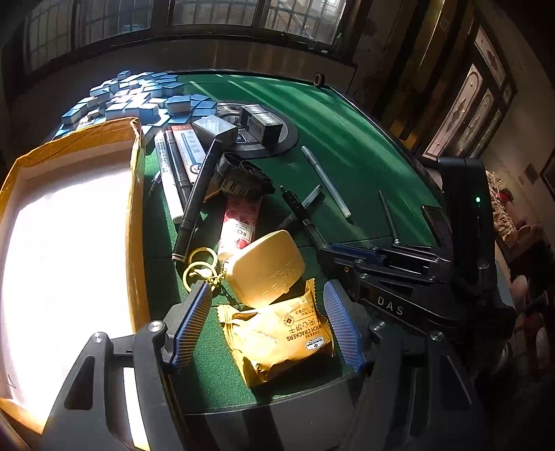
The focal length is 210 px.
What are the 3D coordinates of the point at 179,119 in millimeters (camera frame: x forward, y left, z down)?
(286, 138, -172)

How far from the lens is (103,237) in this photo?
0.153m

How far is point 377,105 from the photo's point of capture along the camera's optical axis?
130.7 centimetres

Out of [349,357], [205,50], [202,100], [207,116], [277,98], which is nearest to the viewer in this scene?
[349,357]

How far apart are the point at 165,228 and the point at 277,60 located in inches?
55.36

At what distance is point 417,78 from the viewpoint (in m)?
0.938

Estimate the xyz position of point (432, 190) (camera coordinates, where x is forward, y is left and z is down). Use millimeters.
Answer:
(365, -365, -84)

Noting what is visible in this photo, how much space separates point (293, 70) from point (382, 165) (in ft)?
4.004

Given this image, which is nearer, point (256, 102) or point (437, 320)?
point (437, 320)

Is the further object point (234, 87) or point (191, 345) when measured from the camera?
point (234, 87)

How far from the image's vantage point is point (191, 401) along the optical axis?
111 millimetres

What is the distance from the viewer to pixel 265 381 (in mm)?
122

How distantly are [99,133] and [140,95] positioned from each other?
0.177m

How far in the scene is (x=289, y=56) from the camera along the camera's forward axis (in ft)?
3.472

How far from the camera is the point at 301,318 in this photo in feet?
0.454

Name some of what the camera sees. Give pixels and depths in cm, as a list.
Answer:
- cheese cracker packet [281,340]: 13.0 cm

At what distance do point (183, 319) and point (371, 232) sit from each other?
240 mm

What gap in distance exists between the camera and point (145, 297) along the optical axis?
12.9 cm
